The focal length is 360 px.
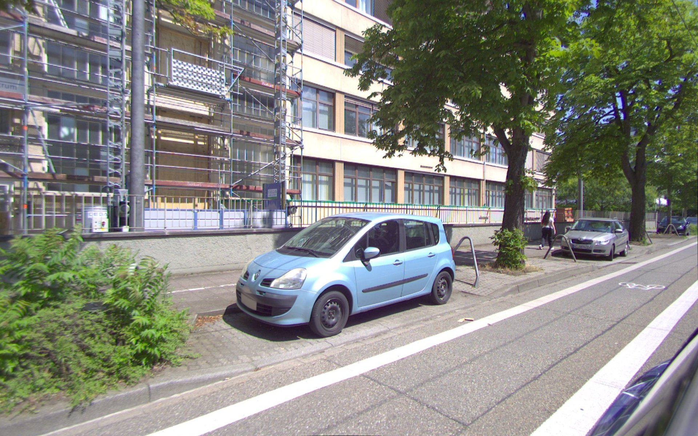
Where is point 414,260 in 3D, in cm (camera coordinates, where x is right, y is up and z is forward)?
(113, -72, 577)

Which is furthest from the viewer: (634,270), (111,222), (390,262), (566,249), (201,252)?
(566,249)

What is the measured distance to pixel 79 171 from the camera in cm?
1151

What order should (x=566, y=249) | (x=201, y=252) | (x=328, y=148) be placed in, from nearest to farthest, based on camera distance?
(x=201, y=252), (x=566, y=249), (x=328, y=148)

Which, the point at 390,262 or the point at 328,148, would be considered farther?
the point at 328,148

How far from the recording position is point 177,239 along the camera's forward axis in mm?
7808

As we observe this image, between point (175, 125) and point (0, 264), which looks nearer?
point (0, 264)

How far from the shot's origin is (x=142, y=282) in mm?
7131

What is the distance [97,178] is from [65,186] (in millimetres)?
1558

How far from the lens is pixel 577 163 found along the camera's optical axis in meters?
20.7

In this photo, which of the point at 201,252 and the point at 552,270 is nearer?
the point at 201,252

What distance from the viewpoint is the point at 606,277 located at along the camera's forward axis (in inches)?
352

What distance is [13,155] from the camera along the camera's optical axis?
10.3m

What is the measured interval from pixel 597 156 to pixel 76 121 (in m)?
25.6

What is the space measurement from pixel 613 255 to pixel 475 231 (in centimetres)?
519

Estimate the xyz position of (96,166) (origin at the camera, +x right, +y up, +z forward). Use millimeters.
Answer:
(-8051, 1466, 11726)

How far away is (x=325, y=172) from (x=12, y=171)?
14.6 metres

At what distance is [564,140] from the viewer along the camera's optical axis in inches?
727

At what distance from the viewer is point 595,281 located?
8.58 metres

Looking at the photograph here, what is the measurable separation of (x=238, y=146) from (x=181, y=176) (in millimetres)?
4256

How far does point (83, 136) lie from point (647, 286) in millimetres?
15812

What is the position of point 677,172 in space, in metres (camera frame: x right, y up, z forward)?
(23.33, 2.79, 25.25)

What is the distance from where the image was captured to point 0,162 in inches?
403
